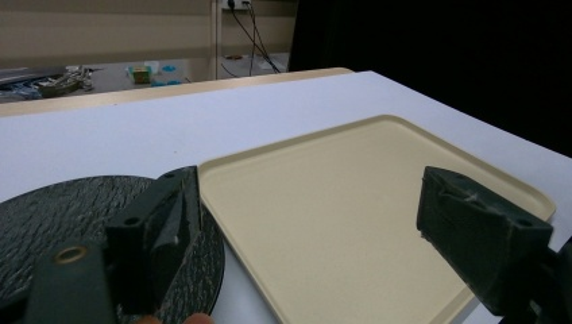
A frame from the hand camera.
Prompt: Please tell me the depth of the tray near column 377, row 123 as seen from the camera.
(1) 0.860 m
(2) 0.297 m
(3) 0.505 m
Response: (3)

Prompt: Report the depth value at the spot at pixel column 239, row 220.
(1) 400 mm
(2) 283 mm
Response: (2)

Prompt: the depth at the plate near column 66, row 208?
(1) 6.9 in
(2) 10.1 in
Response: (2)

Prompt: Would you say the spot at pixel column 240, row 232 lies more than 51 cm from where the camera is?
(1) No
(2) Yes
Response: (1)

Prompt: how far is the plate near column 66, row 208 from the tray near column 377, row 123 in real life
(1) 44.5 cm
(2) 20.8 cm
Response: (1)

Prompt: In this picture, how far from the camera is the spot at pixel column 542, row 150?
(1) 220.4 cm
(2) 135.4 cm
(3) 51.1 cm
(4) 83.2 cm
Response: (3)

